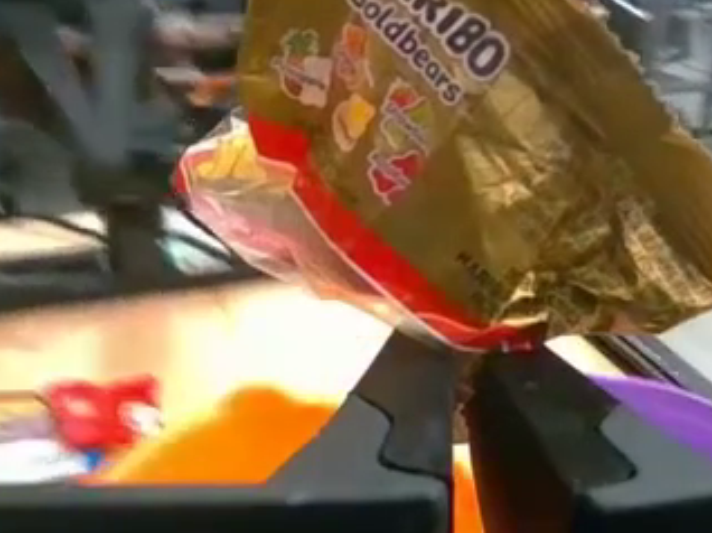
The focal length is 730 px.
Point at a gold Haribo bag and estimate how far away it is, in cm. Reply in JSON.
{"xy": [457, 113], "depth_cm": 9.0}
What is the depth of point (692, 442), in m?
0.397
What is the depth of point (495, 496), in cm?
8.3
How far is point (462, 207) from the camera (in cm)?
9.2
